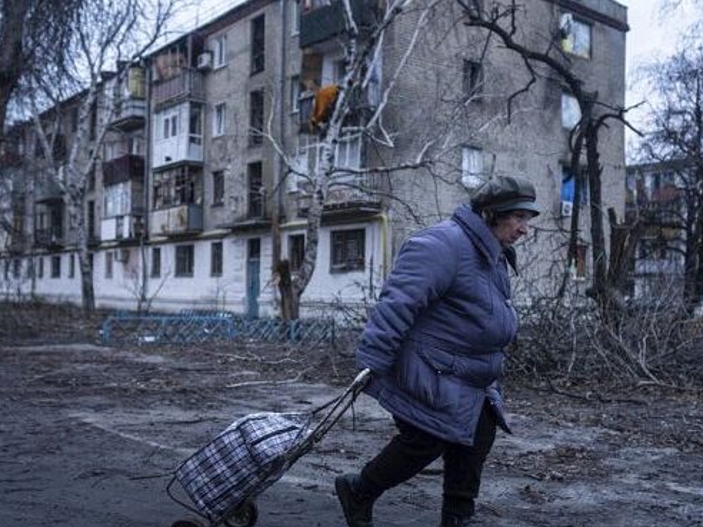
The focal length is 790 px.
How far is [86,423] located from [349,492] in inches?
172

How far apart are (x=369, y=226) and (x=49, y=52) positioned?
1666cm

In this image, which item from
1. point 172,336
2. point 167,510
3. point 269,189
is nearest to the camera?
point 167,510

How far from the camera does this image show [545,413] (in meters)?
8.39

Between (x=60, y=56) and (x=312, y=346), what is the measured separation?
700cm

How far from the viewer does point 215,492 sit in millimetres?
3605

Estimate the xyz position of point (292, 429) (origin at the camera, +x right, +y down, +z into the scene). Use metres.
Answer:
(-0.28, 0.79, 3.78)

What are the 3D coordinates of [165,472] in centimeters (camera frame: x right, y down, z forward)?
(-127, 142, 542)

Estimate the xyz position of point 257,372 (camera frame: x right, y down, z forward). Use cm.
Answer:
(-148, 172, 1259)

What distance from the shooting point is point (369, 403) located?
9060 millimetres

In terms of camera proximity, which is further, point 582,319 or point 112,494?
point 582,319

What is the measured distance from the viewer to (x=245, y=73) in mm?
32039

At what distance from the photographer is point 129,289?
3639 cm

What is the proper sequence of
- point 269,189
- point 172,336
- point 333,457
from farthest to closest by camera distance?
point 269,189 → point 172,336 → point 333,457

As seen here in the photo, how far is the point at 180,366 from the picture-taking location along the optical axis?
13.2 meters

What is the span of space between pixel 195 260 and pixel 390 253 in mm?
12370

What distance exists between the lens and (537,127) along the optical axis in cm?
2942

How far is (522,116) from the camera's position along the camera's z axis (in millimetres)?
28385

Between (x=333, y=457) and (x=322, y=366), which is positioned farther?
(x=322, y=366)

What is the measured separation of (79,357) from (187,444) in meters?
8.74

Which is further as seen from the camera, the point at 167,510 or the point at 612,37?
the point at 612,37

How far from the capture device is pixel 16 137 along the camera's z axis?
2081 centimetres

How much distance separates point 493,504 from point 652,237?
1828cm
